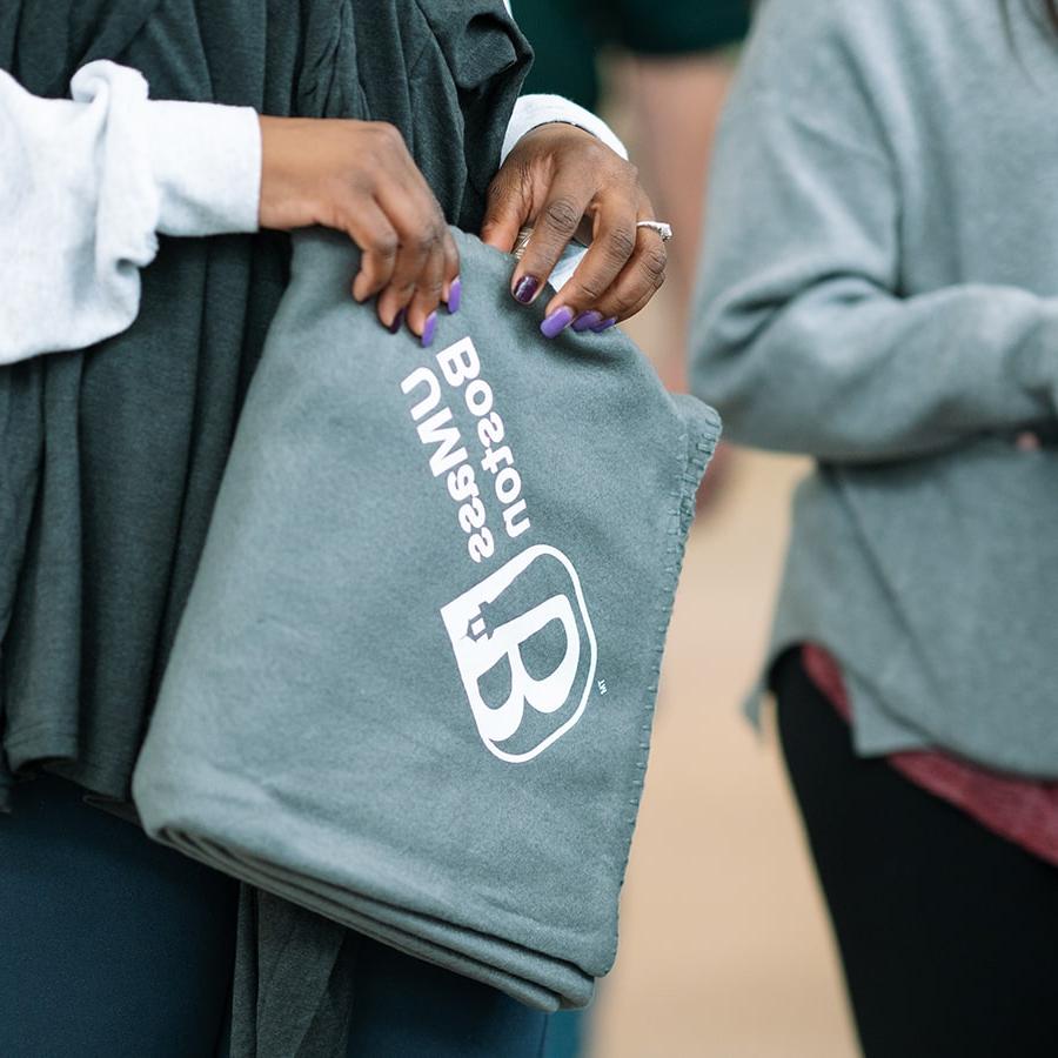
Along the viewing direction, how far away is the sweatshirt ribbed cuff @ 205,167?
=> The sweatshirt ribbed cuff @ 205,167 appears at a camera distance of 129.8 cm.
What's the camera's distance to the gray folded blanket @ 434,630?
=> Looking through the camera, the gray folded blanket @ 434,630 is about 136.7 cm away.
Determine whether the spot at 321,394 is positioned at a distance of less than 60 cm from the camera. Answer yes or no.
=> no
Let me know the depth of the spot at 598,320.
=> Measured from the camera, the spot at 598,320 is 144.5 cm away.
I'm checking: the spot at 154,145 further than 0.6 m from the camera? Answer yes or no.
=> yes
